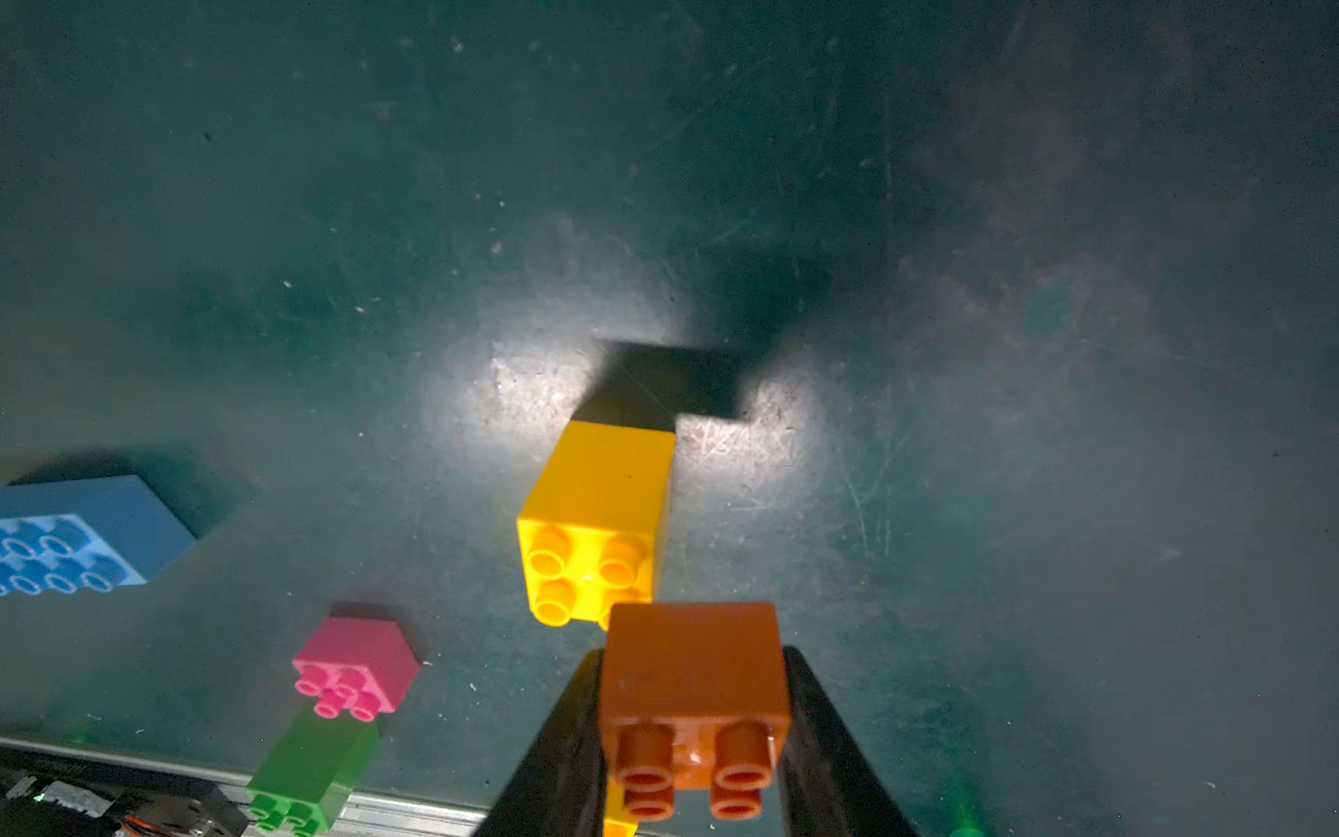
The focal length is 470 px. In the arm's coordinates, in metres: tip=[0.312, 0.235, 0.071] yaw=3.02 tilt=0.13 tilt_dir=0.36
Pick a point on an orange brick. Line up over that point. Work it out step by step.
Orange brick: at (694, 699)
Where the gripper would land: (679, 680)
Offset right in the picture ≈ 0.004 m
Offset up in the picture ≈ 0.021 m (measured parallel to the ground, though from here the point appears below the landing spot)
Picture right, in the arm's axes = (cos(yaw), sin(yaw)) = (cos(3.02), sin(3.02)) = (-0.993, 0.121)
Picture up, in the arm's axes = (-sin(yaw), cos(yaw)) = (-0.121, -0.993)
Move = offset right · picture right + offset up · picture up = 0.004 · (-0.993, 0.121) + 0.021 · (-0.121, -0.993) = (-0.007, -0.020) m
Target = tip + move = (0.312, 0.235) + (-0.007, -0.020) = (0.305, 0.215) m
Length of the move = √((-0.007)² + (-0.020)²) = 0.021 m
Lined up before the move (within 0.02 m)? 0.021 ≥ 0.02, so no
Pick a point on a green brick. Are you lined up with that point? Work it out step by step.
Green brick: at (300, 789)
Where the gripper would land: (679, 680)
Offset right in the picture ≈ -0.175 m
Offset up in the picture ≈ -0.152 m
Picture right, in the arm's axes = (cos(yaw), sin(yaw)) = (cos(3.02), sin(3.02)) = (-0.993, 0.121)
Picture up, in the arm's axes = (-sin(yaw), cos(yaw)) = (-0.121, -0.993)
Move = offset right · picture right + offset up · picture up = -0.175 · (-0.993, 0.121) + (-0.152) · (-0.121, -0.993) = (0.192, 0.130) m
Target = tip + move = (0.312, 0.235) + (0.192, 0.130) = (0.504, 0.365) m
Length of the move = √(0.192² + 0.130²) = 0.232 m
Lined up (within 0.02 m)? 0.232 ≥ 0.02, so no
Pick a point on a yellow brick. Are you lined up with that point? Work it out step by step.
Yellow brick: at (593, 521)
Where the gripper would land: (679, 680)
Offset right in the picture ≈ -0.023 m
Offset up in the picture ≈ 0.017 m
Picture right, in the arm's axes = (cos(yaw), sin(yaw)) = (cos(3.02), sin(3.02)) = (-0.993, 0.121)
Picture up, in the arm's axes = (-sin(yaw), cos(yaw)) = (-0.121, -0.993)
Move = offset right · picture right + offset up · picture up = -0.023 · (-0.993, 0.121) + 0.017 · (-0.121, -0.993) = (0.021, -0.020) m
Target = tip + move = (0.312, 0.235) + (0.021, -0.020) = (0.333, 0.215) m
Length of the move = √(0.021² + (-0.020)²) = 0.029 m
Lined up (within 0.02 m)? 0.029 ≥ 0.02, so no
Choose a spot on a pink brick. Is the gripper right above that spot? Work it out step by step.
Pink brick: at (356, 664)
Where the gripper would land: (679, 680)
Offset right in the picture ≈ -0.134 m
Offset up in the picture ≈ -0.083 m (measured parallel to the ground, though from here the point appears above the landing spot)
Picture right, in the arm's axes = (cos(yaw), sin(yaw)) = (cos(3.02), sin(3.02)) = (-0.993, 0.121)
Picture up, in the arm's axes = (-sin(yaw), cos(yaw)) = (-0.121, -0.993)
Move = offset right · picture right + offset up · picture up = -0.134 · (-0.993, 0.121) + (-0.083) · (-0.121, -0.993) = (0.143, 0.066) m
Target = tip + move = (0.312, 0.235) + (0.143, 0.066) = (0.455, 0.301) m
Length of the move = √(0.143² + 0.066²) = 0.157 m
Lined up (within 0.02 m)? 0.157 ≥ 0.02, so no
